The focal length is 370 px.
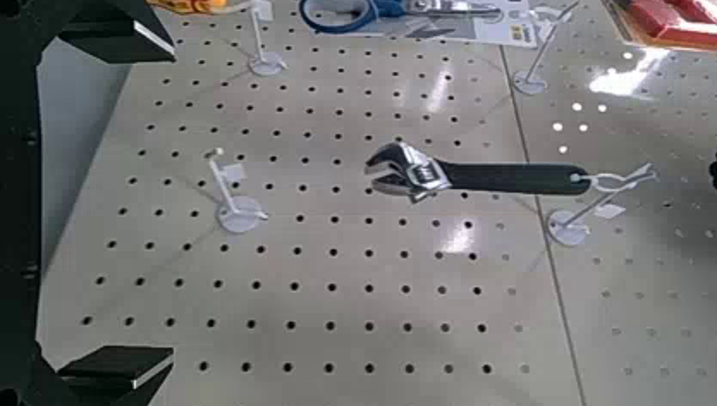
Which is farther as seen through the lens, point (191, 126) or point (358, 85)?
point (358, 85)

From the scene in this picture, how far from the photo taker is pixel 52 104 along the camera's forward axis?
1.255 ft

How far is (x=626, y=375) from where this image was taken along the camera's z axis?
276 millimetres

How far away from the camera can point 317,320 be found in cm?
27.5

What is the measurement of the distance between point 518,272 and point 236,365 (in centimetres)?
23.0

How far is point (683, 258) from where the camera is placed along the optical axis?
1.064 feet

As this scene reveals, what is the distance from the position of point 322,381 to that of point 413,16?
0.983 feet

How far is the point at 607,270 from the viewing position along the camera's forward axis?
1.028 feet

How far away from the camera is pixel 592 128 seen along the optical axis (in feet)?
1.267

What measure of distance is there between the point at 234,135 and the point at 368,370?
0.235 metres

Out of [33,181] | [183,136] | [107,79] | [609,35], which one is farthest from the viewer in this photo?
[609,35]

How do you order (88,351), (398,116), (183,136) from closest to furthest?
(88,351)
(183,136)
(398,116)

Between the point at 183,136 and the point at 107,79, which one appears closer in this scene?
the point at 183,136

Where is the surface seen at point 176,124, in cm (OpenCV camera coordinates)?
(-17.0, -7.3, 34.6)

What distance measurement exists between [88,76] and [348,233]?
341 mm

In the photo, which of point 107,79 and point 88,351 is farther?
point 107,79

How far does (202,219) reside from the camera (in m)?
0.305

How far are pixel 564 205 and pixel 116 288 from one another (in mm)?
381

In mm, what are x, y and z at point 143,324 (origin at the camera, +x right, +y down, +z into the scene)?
(-154, 87, 265)

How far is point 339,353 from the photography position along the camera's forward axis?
266 millimetres

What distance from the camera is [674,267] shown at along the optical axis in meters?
0.320

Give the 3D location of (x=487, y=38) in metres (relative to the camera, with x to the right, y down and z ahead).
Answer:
(0.108, -0.139, 0.312)

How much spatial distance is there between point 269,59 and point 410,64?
151 millimetres
